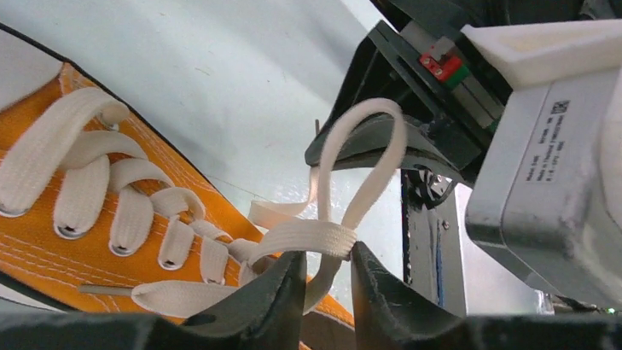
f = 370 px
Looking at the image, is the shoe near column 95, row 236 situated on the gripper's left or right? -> The shoe near column 95, row 236? left.
